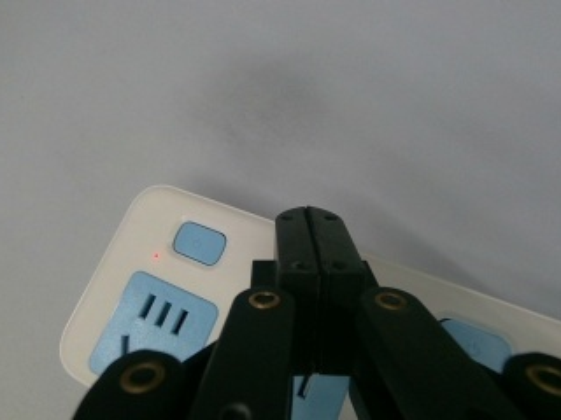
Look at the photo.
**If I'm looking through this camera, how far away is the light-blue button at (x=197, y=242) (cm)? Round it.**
13 centimetres

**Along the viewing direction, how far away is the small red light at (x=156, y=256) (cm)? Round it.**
13 centimetres

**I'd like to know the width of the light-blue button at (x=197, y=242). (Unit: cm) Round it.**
1 centimetre

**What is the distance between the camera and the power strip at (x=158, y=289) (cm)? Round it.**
12 centimetres

